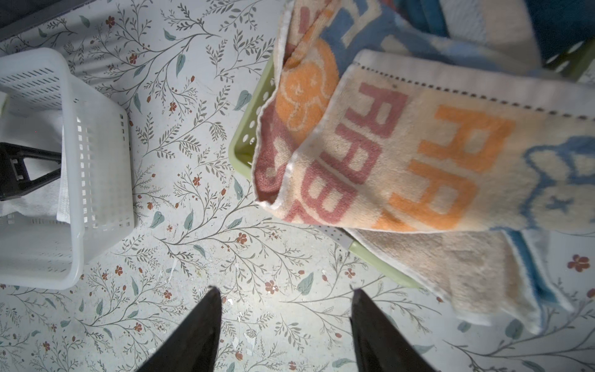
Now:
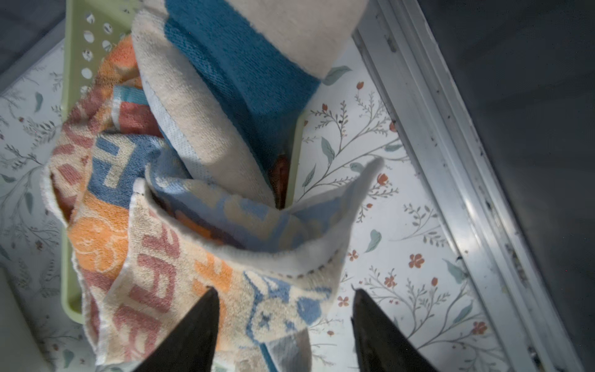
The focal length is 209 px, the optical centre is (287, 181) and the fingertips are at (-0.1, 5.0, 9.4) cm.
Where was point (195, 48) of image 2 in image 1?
out of view
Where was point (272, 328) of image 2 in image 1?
[574, 212]
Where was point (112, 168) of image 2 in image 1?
[353, 27]
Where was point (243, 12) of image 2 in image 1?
out of view
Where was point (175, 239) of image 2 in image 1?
[390, 119]
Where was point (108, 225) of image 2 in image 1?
[322, 83]
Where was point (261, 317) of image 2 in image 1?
[552, 201]
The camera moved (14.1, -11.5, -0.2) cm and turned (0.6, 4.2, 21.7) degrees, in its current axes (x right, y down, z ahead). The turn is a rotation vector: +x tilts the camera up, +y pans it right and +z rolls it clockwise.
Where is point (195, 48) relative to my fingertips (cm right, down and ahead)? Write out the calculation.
Same point in image 1: out of view, so can't triangulate
Depth ≈ 14.2 cm
Right of the camera ≈ -6.2 cm
Down from the camera ≈ -8.4 cm
From the fingertips = (right, down, depth) − fingertips = (-6.2, -8.4, 14.2) − (-0.1, 5.0, 9.4) = (-6.1, -13.4, 4.8) cm
Between the fingers? no
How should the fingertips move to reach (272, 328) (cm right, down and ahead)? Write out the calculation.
Same point in image 1: (574, 212)
Lens distortion: small
Without the rotation = (574, 212) rotated by (-0.6, -4.2, -21.7) degrees = (526, 115)
Shift in x = 526 − 272 = 254 px
Pixels from centre = 526 − 287 = 239 px
Depth = (focal length × move right − pixels from centre × move ahead) ÷ shift = (209 × 14.1 − 239 × (-0.2)) ÷ 254 = (2946.9 − (-47.8)) ÷ 254 = 2994.7 ÷ 254 = 11.8 cm
Right of the camera ≈ -0.8 cm
Down from the camera ≈ 7.8 cm
From the fingertips = (right, down, depth) − fingertips = (-0.8, 7.8, 11.8) − (-0.1, 5.0, 9.4) = (-0.7, 2.8, 2.4) cm
Between the fingers? no
